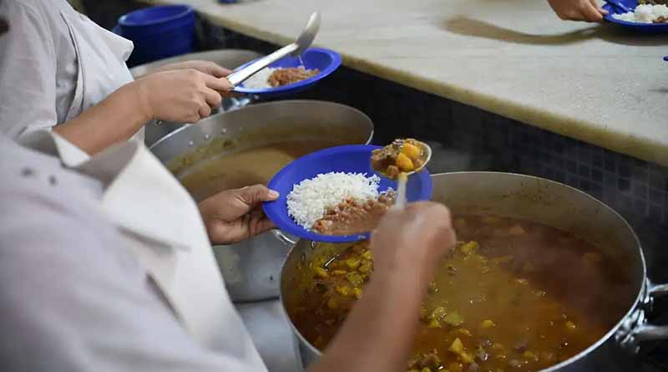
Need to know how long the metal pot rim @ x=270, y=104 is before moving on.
0.41 m

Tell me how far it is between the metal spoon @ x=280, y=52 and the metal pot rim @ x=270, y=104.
0.11 m

